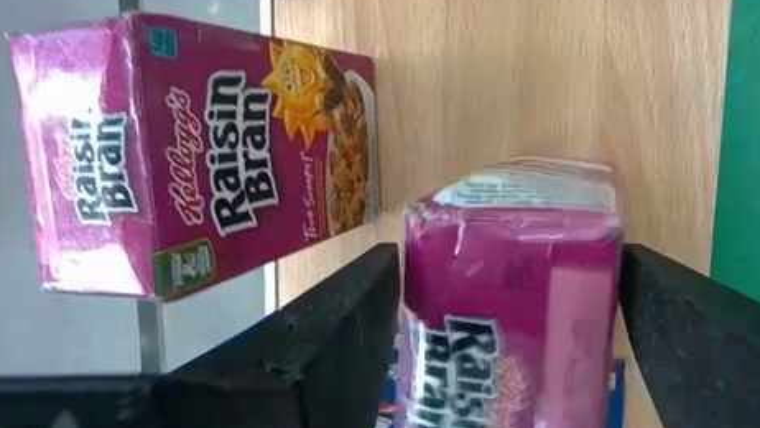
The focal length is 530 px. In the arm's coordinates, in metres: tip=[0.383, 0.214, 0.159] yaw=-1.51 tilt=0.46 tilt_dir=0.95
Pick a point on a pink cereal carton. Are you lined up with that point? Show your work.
Pink cereal carton: pixel (199, 127)
Spot straight below the gripper: (511, 265)
Gap right in the picture ≈ -0.089 m
Gap up in the picture ≈ 0.029 m
Picture right, in the arm's axes = (cos(yaw), sin(yaw)) = (cos(-1.51), sin(-1.51)) = (0.061, -0.998)
Picture up, in the arm's axes = (-sin(yaw), cos(yaw)) = (0.998, 0.061)
Move = gap right · picture right + gap up · picture up = -0.089 · (0.061, -0.998) + 0.029 · (0.998, 0.061) = (0.024, 0.091) m
New position = tip + move = (0.383, 0.214) + (0.024, 0.091) = (0.407, 0.305) m
Length of the move = √(0.024² + 0.091²) = 0.094 m
Lined up (within 0.02 m)? 0.094 ≥ 0.02, so no
